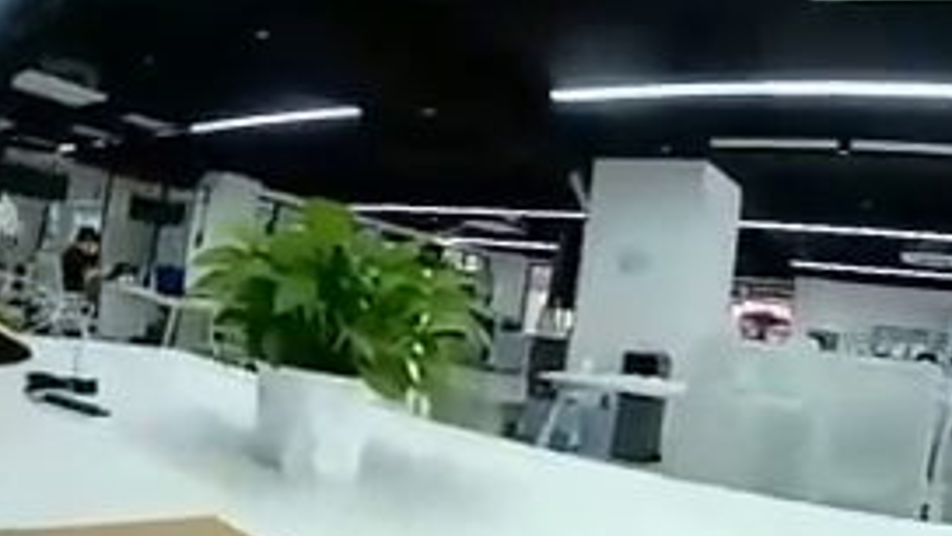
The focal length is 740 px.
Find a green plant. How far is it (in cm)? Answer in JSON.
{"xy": [316, 292], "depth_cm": 80.5}
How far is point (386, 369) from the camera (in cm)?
83.4
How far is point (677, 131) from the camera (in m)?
5.09
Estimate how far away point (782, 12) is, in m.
3.14
